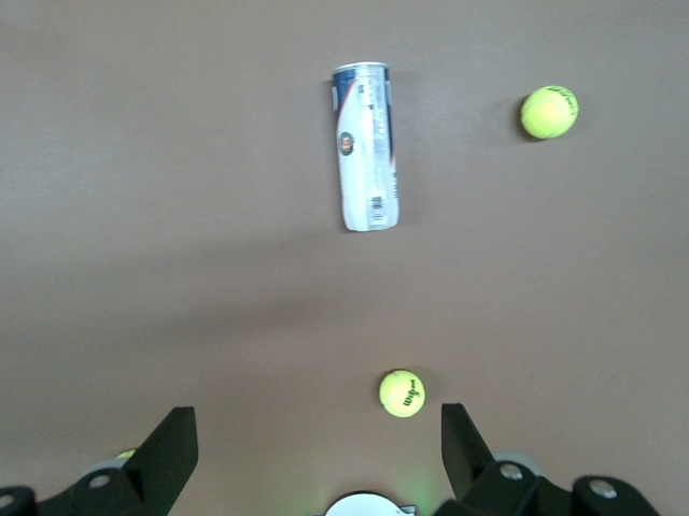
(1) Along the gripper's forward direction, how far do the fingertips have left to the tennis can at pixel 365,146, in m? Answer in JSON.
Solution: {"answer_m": 0.39}
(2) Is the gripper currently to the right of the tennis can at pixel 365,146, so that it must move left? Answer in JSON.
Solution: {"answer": false}
